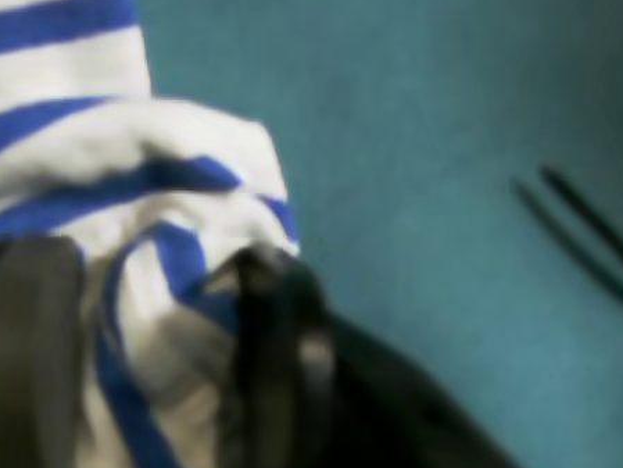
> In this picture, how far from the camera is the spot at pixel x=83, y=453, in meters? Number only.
0.101
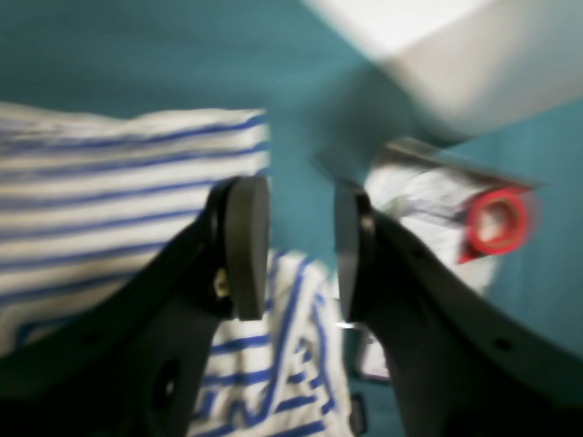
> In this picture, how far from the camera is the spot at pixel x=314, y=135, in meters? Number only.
0.221
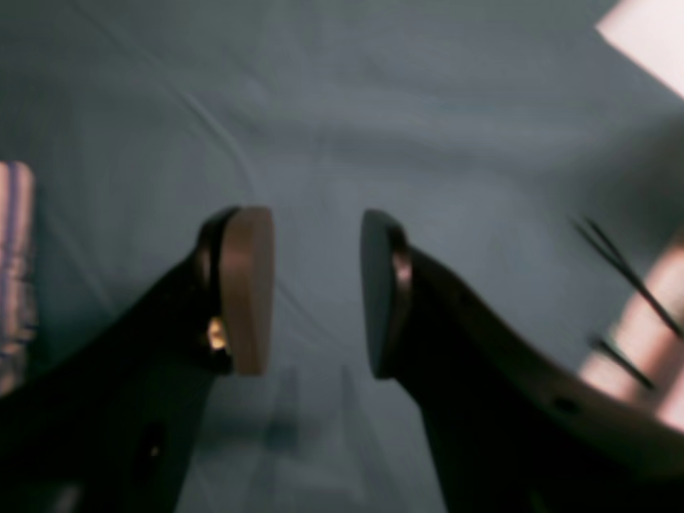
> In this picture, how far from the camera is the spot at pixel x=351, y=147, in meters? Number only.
0.239
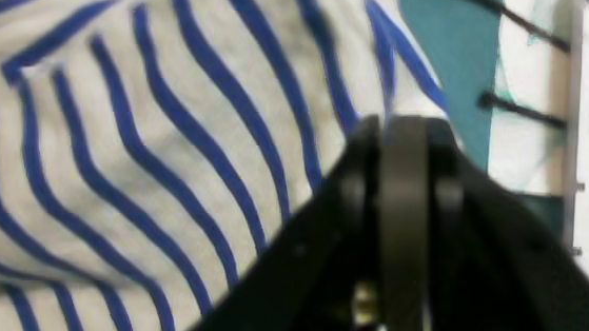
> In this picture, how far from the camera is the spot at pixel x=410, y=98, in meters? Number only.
0.215
